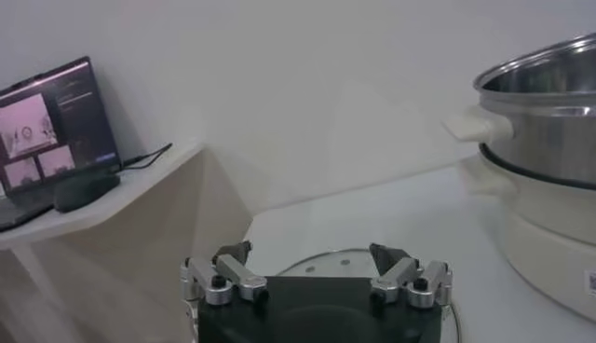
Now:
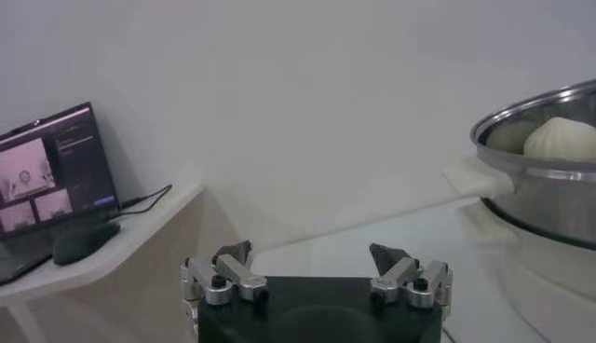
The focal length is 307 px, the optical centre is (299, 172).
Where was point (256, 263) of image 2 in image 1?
[256, 222]
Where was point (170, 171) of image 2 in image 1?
[170, 130]
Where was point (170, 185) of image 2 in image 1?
[171, 144]
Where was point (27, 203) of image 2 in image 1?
[31, 159]
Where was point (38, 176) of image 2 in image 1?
[40, 132]
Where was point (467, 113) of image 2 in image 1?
[475, 72]
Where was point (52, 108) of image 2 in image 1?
[51, 63]
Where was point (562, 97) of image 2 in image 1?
[576, 47]
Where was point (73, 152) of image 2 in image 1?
[73, 108]
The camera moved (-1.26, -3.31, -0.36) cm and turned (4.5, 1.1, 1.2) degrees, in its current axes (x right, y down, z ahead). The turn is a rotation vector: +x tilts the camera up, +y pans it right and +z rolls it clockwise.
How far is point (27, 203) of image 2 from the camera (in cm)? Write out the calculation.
In image 1: (31, 159)
Lens distortion: small
Without the rotation = (31, 159) rotated by (-4.5, -1.1, -1.2) degrees = (20, 189)
Shift in y = 189 − 203 = -14 px
Pixels from centre = 189 − 172 = 17 px
Depth = (focal length × move down − pixels from centre × move ahead) / shift = (307 × (-3.31) − 17 × (-0.36)) / (-14) = (-1016.17 − (-6.12)) / (-14) = -1010.05 / (-14) = 72.1 cm
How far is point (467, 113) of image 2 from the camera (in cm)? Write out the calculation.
In image 1: (475, 72)
Lens distortion: small
Without the rotation = (475, 72) rotated by (-4.5, -1.1, -1.2) degrees = (462, 96)
Shift in y = 96 − 113 = -17 px
Pixels from centre = 96 − 172 = -76 px
Depth = (focal length × move down − pixels from centre × move ahead) / shift = (307 × (-3.31) − (-76) × (-0.36)) / (-17) = (-1016.17 − 27.36) / (-17) = -1043.53 / (-17) = 61.4 cm
